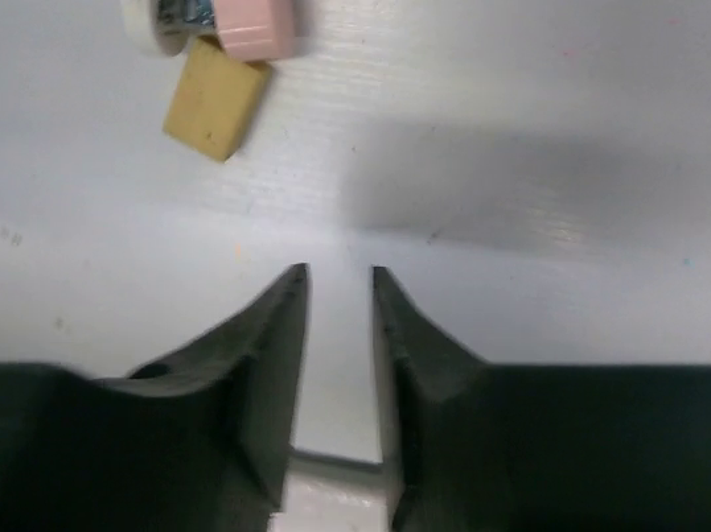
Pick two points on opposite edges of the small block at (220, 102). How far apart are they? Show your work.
Actual size: about 2.3 cm
Opposite edges: (177, 85), (252, 116)
Apparent size = sqrt((252 - 177)^2 + (116 - 85)^2) = 81 px
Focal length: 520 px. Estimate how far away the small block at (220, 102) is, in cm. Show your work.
Distance from the camera = focal length * actual size / apparent size = 520 * 2.3 / 81 = 14.8 cm
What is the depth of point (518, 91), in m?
0.150
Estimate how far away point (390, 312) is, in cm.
10.6
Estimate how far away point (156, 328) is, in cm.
20.8
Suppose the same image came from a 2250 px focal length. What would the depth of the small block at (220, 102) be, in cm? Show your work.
Distance from the camera = focal length * actual size / apparent size = 2250 * 2.3 / 81 = 63.9 cm
